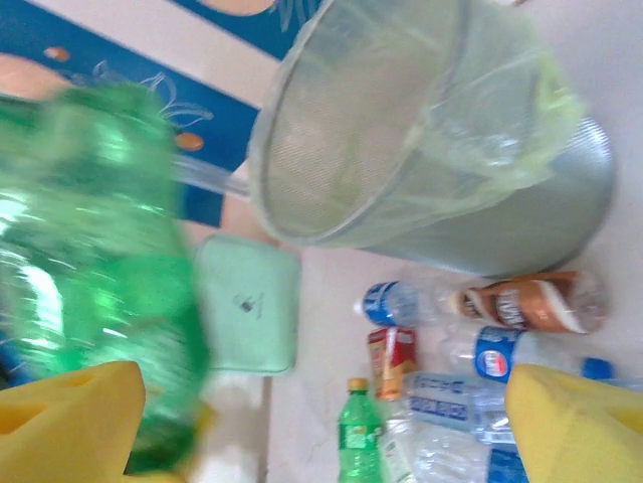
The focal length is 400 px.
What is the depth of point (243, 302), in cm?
75.4
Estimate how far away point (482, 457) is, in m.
0.382
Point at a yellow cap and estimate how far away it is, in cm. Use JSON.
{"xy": [358, 382], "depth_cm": 57.3}
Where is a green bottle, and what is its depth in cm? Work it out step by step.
Location: (360, 423)
Edge pixels: (339, 430), (380, 430)
Span in the image = 380 - 339 = 41 px
Real span ≈ 5.6 cm
Distance = focal length * real span / span in the image = 400 * 5.6 / 41 = 54.6 cm
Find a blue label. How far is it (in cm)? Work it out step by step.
Location: (496, 342)
Edge pixels: (486, 378), (503, 328)
Span in the image = sqrt((503 - 486)^2 + (378 - 328)^2) = 53 px
Real span ≈ 5.3 cm
Distance = focal length * real span / span in the image = 400 * 5.3 / 53 = 40.0 cm
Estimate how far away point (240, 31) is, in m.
0.620
